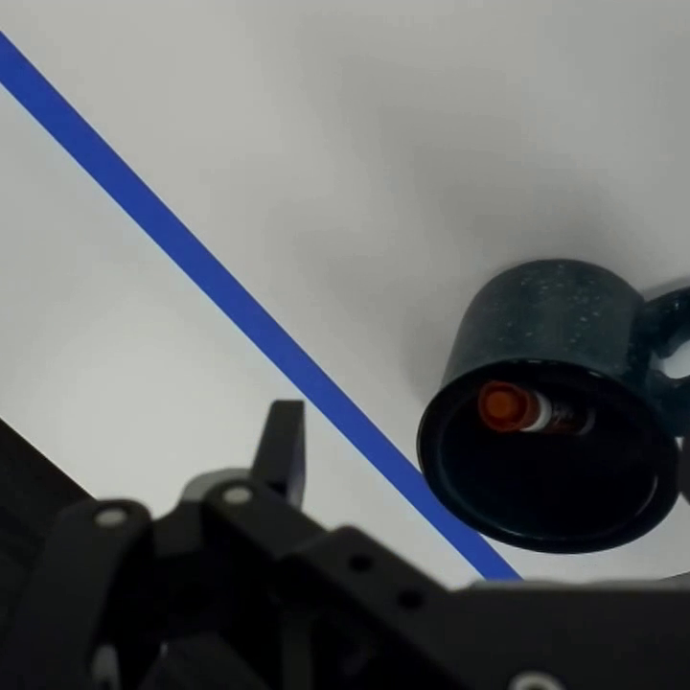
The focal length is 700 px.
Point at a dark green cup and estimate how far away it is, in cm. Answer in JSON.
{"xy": [563, 336], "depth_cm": 26.7}
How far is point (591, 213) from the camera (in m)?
0.310
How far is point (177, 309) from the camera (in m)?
0.418
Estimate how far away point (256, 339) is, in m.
0.413
